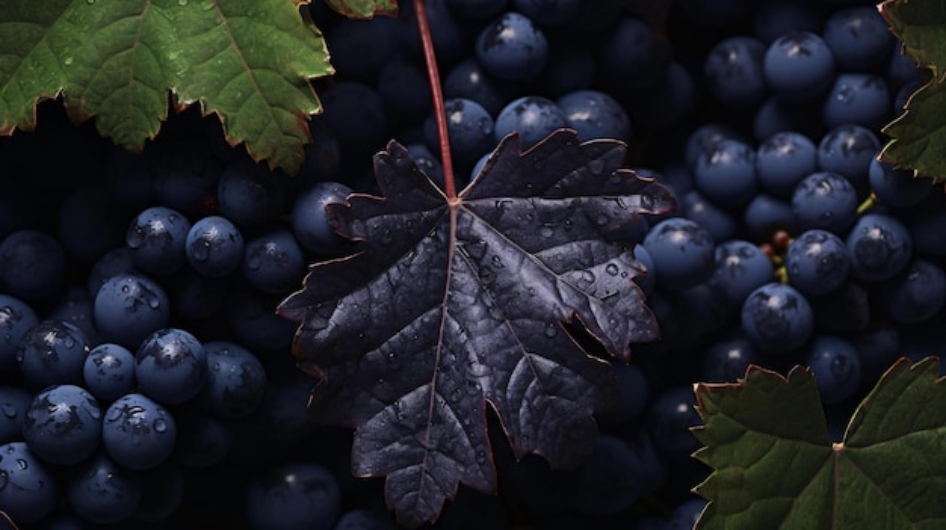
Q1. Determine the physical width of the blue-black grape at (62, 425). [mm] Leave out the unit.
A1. 16

